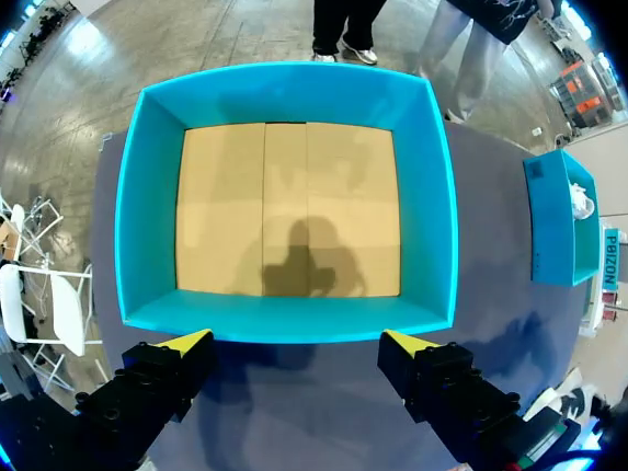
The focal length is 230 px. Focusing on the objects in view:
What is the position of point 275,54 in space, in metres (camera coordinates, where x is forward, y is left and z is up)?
(1.170, 0.226, 1.203)

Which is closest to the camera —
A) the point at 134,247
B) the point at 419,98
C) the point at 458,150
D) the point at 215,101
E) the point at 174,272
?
the point at 134,247

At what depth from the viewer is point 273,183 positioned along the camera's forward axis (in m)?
0.34

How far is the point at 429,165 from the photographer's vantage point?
25.4 centimetres

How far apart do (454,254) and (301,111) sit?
0.923ft

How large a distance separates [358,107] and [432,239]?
0.21 meters

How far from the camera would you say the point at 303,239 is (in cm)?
33.7

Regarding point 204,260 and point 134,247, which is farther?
point 204,260

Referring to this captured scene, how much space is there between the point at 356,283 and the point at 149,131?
36.8cm

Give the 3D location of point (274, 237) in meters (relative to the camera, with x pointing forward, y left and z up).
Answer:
(0.334, 0.057, -0.002)

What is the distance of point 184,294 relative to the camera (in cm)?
29.9

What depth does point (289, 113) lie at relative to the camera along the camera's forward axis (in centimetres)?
31.8

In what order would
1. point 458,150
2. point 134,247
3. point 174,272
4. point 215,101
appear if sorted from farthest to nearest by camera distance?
1. point 458,150
2. point 174,272
3. point 215,101
4. point 134,247

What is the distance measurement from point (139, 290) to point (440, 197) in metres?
0.37

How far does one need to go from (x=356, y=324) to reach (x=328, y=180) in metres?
0.21

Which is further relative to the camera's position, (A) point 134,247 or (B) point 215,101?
(B) point 215,101

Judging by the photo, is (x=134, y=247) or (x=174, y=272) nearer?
(x=134, y=247)

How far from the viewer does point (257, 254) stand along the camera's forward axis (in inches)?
13.02

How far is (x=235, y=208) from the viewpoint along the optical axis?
0.33 metres

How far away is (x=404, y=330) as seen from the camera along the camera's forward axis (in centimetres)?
20.6

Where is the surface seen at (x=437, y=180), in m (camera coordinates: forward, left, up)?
(0.237, -0.144, 0.065)

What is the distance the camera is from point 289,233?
336 mm

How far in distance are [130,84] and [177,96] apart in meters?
1.79
